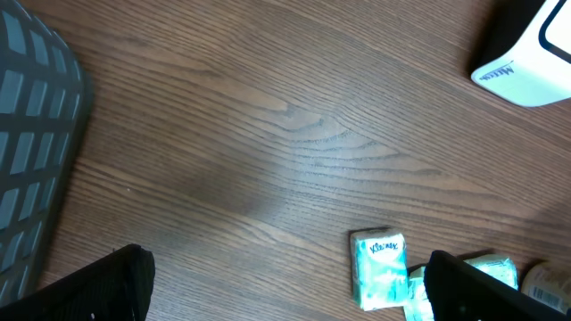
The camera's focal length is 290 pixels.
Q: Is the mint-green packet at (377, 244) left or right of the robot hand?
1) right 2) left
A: 1
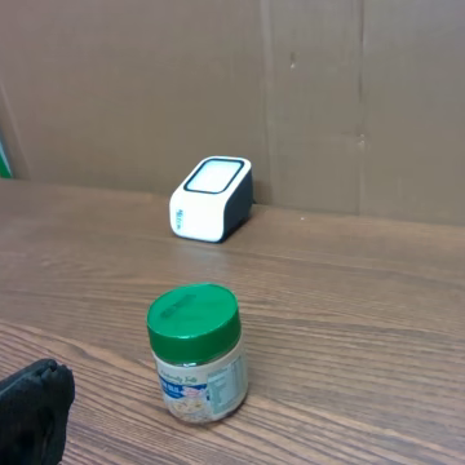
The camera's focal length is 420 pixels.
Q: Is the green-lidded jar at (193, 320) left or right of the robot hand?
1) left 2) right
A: 1
